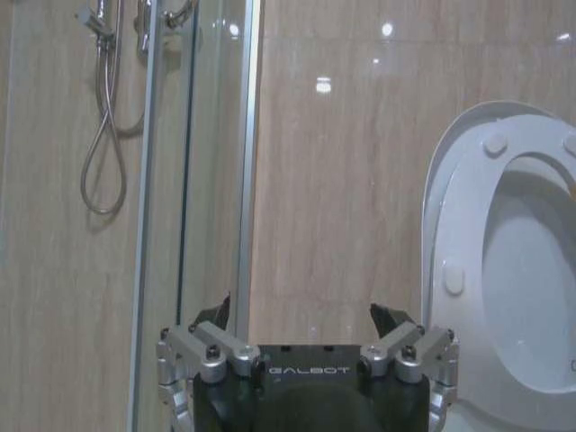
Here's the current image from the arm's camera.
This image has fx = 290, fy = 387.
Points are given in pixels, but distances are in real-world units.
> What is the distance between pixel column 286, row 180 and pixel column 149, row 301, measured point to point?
About 20.1 inches.
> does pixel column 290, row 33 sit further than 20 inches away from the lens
Yes.
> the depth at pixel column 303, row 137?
About 34.8 inches.
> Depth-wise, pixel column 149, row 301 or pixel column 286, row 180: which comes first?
Pixel column 149, row 301.
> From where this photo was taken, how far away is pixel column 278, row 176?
About 34.8 inches.
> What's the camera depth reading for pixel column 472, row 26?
About 33.2 inches.
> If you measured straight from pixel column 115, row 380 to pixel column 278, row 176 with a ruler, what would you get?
About 26.3 inches.
